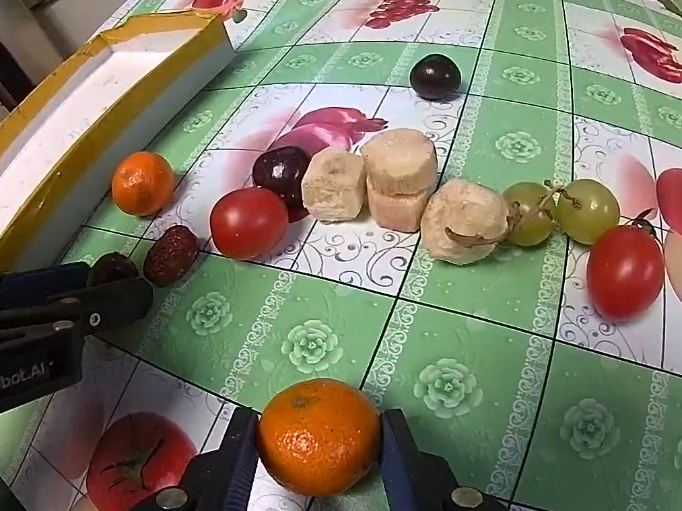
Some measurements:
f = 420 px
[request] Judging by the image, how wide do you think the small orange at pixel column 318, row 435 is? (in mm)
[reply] 33mm
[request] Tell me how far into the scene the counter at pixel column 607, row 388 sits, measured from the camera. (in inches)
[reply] 4.6in
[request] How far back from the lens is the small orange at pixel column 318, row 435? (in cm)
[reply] 10.3cm
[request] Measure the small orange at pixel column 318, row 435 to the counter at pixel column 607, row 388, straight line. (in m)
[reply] 0.101m
